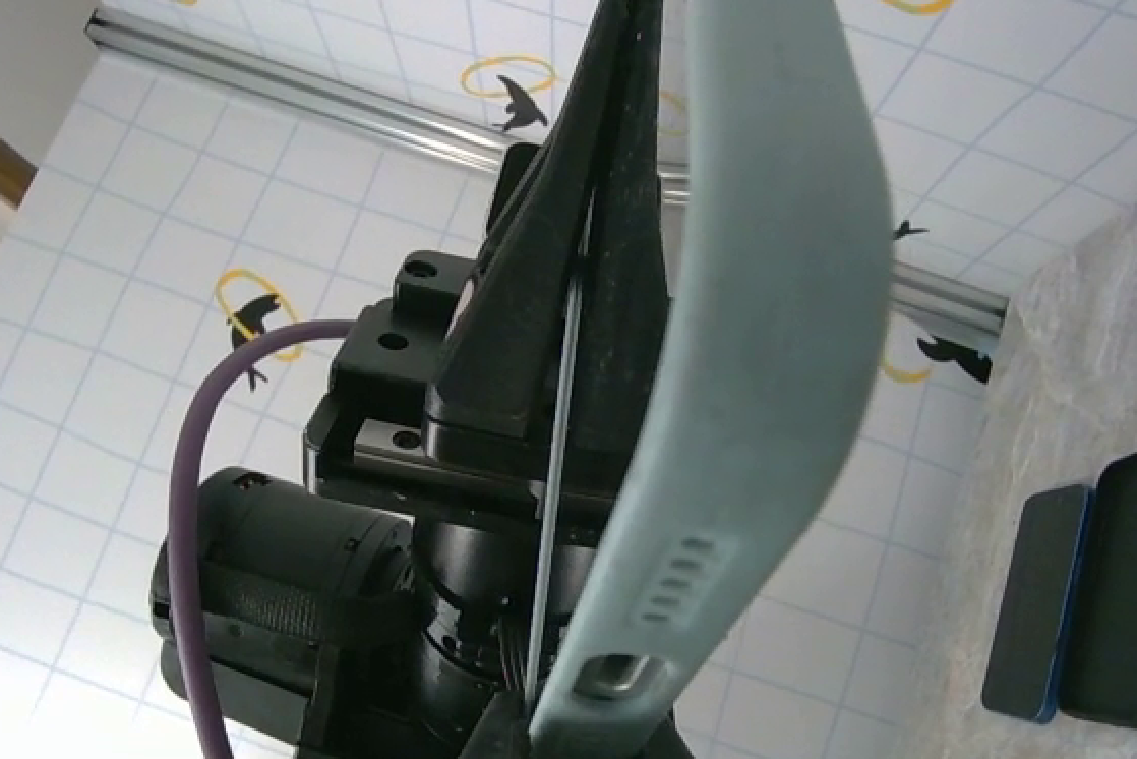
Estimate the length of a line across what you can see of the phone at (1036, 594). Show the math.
Physical size ≈ 14.4 cm
Endpoints: (1016, 716), (1054, 491)
Size in the image = √((1054 − 1016)² + (716 − 491)²) = 228 px
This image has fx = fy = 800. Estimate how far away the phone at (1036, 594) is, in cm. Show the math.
Depth = focal length × physical size / size in the image = 800 × 14.4 / 228 = 50.5 cm
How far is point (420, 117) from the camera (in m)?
0.79
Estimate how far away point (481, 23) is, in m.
0.64
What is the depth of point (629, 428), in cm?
14.5
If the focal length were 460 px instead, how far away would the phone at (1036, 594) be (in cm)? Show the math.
Depth = focal length × physical size / size in the image = 460 × 14.4 / 228 = 29.1 cm
